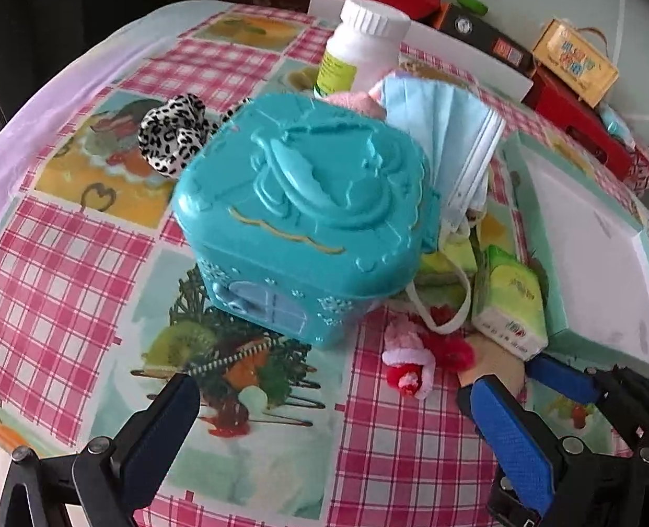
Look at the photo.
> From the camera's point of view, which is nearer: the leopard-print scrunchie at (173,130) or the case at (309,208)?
The case is nearer.
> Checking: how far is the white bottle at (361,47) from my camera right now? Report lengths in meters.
Around 0.191m.
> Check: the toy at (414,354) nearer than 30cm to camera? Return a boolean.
True
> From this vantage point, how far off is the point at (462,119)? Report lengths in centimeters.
16.4cm, roughly.
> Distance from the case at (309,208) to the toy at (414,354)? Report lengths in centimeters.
8.5cm
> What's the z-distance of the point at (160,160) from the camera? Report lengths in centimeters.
Close to 16.4cm.
